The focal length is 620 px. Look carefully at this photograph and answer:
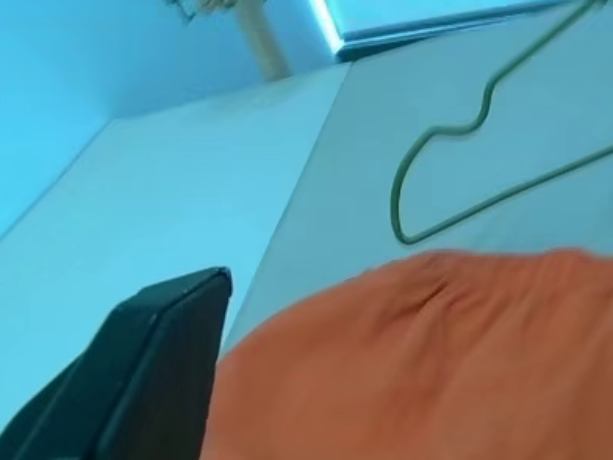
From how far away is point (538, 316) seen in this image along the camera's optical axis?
0.320 metres

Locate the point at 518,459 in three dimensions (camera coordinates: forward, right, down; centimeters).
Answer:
(27.4, 9.8, 10.7)

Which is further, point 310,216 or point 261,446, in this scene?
point 310,216

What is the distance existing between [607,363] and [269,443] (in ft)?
0.565

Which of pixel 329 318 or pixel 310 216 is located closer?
pixel 329 318

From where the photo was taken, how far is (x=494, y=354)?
31.4 centimetres

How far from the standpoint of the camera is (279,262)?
51.4 cm

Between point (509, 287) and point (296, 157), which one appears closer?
point (509, 287)

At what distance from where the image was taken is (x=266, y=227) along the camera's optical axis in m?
0.567

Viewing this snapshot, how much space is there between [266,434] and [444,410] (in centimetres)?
9.3

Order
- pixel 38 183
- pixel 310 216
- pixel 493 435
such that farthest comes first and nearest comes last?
pixel 38 183 → pixel 310 216 → pixel 493 435

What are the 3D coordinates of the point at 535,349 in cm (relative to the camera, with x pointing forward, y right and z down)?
(30.7, 11.8, 6.2)

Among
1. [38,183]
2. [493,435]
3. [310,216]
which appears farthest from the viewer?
[38,183]

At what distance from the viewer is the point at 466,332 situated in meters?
0.330

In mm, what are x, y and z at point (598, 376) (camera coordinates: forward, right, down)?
(277, 138, 69)

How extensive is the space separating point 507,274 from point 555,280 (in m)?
0.028

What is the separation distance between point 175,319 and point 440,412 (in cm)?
25.1

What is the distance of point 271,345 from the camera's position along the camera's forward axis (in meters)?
0.355

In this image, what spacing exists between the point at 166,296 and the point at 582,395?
25.0 cm

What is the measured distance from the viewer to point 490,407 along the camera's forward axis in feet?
0.972

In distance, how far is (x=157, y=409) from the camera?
0.073 metres

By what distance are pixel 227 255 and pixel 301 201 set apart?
84 mm

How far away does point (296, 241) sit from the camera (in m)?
0.526
